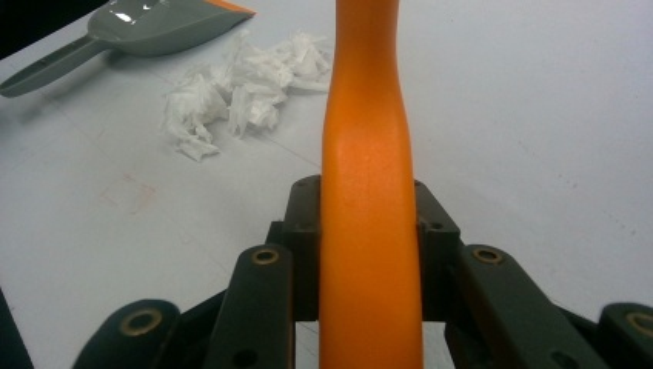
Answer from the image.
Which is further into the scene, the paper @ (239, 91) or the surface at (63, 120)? the surface at (63, 120)
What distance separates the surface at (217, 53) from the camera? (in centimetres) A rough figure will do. 36 cm
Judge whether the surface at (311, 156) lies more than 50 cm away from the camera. nope
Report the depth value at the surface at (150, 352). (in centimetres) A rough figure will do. 5 cm
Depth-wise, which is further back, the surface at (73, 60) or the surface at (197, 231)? the surface at (73, 60)
